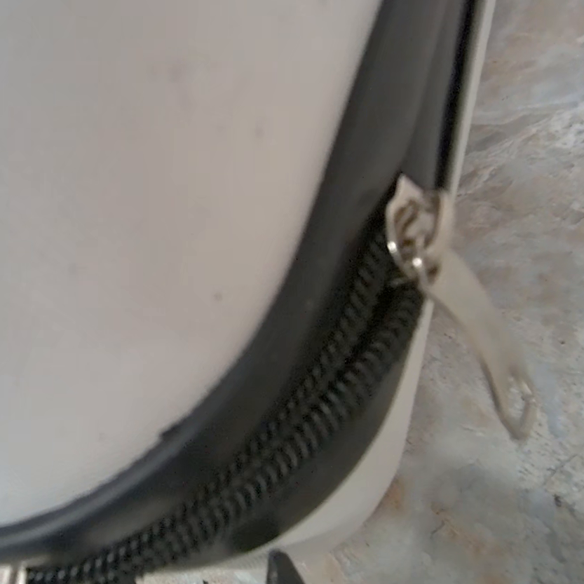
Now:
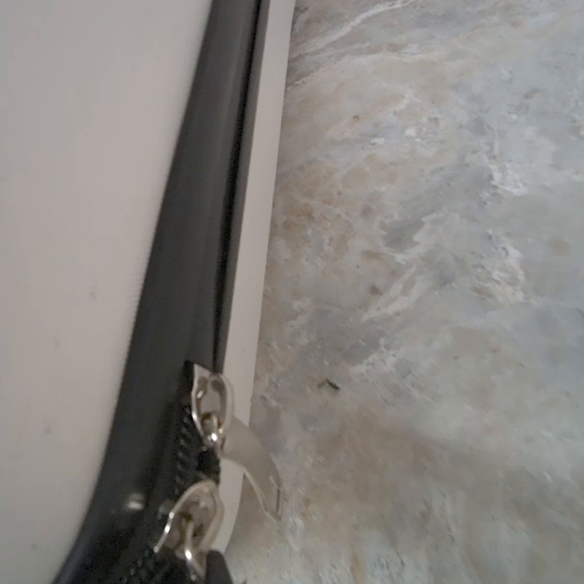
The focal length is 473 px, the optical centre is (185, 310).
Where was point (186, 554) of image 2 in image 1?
moved
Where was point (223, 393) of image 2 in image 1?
moved
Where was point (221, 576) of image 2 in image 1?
on the gripper
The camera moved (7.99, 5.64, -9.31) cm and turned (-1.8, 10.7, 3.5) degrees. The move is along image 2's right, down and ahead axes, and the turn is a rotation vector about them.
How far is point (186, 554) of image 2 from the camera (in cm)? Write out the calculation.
Match in image 1: it moved, so can't triangulate
Estimated depth ≈ 8.6 cm
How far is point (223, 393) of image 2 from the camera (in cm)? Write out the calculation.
Match in image 1: it moved, so can't triangulate
Estimated depth ≈ 9.5 cm
